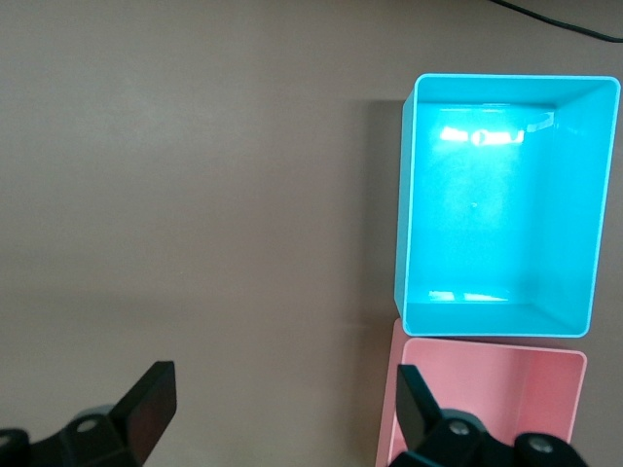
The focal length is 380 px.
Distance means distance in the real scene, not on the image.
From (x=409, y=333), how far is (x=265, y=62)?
391 mm

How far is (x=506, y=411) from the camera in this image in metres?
0.574

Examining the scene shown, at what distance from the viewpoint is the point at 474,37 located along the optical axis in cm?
50.5

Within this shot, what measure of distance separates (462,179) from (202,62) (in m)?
0.387

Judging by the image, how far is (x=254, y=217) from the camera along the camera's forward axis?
521mm

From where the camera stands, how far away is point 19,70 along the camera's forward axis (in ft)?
1.612

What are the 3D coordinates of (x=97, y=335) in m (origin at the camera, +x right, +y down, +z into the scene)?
(-0.318, 0.147, 0.550)

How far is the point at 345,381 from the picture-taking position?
571mm

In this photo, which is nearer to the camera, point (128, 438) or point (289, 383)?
point (128, 438)

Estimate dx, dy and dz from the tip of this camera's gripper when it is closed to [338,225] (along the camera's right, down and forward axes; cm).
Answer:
(4.5, -7.3, 36.5)

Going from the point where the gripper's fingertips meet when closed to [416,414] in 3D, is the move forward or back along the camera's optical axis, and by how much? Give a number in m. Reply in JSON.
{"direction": "back", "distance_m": 0.044}

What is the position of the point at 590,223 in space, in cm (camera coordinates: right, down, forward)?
(33.6, -1.4, 45.4)

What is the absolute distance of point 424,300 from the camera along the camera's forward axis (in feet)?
1.816

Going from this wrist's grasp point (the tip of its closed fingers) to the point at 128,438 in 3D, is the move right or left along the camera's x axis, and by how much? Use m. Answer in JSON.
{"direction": "left", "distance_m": 0.045}

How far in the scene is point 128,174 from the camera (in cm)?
51.1

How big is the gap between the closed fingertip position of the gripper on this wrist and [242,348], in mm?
417

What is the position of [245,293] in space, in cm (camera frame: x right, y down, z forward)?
(-9.8, 8.4, 54.0)

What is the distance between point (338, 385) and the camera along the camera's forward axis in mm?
571

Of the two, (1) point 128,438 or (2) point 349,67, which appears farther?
(2) point 349,67

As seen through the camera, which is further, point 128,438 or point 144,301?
point 144,301

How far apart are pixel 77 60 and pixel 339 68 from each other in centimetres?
34.4

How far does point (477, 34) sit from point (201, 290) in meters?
0.519

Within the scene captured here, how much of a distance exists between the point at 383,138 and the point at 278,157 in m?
0.144

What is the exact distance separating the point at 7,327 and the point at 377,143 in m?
0.598

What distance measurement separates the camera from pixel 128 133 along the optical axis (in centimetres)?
50.2
